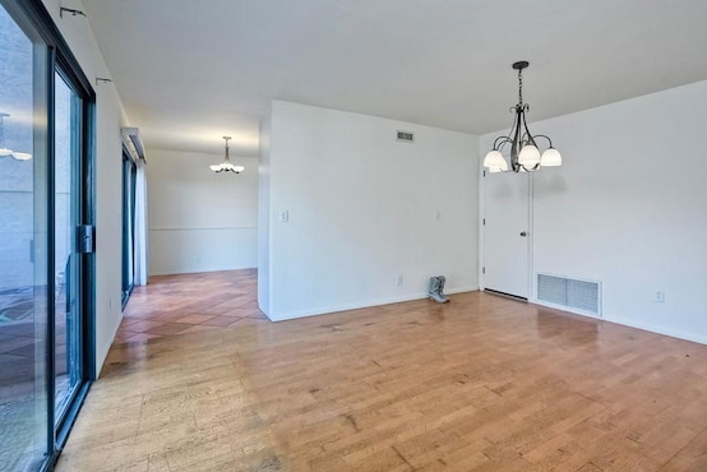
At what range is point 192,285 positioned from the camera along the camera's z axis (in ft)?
21.4

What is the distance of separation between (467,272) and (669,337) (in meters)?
2.64

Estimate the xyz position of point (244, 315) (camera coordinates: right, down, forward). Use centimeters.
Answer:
(-138, 101, 452)

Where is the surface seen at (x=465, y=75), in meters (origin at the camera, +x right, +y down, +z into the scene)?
(1.08, -1.54, 3.22)

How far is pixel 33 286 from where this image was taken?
1.74 m

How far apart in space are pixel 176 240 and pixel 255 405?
246 inches

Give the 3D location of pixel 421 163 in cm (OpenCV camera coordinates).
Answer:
(105, -110, 514)

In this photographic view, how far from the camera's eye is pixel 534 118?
14.8ft

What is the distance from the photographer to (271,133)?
163 inches

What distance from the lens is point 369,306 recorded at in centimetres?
475

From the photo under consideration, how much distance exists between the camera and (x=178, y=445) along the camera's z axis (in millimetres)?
2014

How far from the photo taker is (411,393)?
8.21 feet

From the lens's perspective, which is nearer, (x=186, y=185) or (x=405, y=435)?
(x=405, y=435)

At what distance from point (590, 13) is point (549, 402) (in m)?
2.64

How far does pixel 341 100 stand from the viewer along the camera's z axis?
403 cm

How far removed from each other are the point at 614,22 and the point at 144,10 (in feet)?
10.5

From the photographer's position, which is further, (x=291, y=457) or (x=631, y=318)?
(x=631, y=318)

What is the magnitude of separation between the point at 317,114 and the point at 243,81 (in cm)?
106

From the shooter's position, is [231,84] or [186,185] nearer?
[231,84]

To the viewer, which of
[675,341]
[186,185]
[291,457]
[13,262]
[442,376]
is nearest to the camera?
[13,262]

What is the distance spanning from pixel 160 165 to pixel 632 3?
800 centimetres

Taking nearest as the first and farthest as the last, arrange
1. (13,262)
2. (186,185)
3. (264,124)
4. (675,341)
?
(13,262) → (675,341) → (264,124) → (186,185)

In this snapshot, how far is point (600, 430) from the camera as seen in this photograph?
2.01 meters
